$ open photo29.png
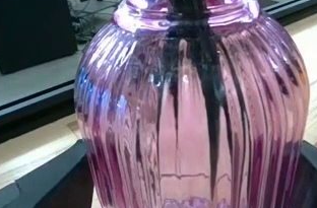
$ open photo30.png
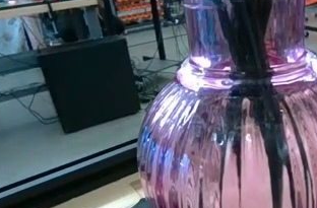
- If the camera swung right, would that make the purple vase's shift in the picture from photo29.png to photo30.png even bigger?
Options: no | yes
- no
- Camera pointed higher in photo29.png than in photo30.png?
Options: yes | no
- no
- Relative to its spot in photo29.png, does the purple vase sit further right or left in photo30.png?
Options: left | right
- right
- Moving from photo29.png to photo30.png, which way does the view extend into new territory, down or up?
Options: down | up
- up
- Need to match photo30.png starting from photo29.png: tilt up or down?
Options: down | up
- up
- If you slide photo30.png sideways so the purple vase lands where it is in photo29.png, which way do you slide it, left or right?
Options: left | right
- left
